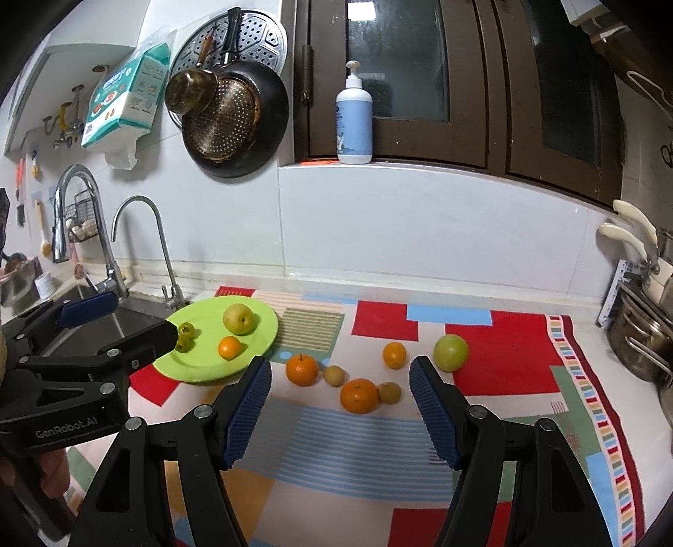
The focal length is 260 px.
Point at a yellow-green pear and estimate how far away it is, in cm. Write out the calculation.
Location: (239, 318)
Edges: (227, 307), (252, 332)
Size in pixels = √((252 − 227)² + (332 − 307)²) = 35 px
True size ≈ 5.4 cm
Distance from the camera = focal length × true size / size in pixels = 260 × 5.4 / 35 = 40.1 cm
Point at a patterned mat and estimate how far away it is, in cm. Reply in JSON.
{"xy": [369, 442], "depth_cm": 23.4}
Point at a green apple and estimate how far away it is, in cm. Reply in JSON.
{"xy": [450, 352], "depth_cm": 30.4}
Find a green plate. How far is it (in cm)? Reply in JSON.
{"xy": [260, 333], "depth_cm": 38.0}
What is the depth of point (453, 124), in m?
0.365
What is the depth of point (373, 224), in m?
0.420
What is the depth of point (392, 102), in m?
0.379
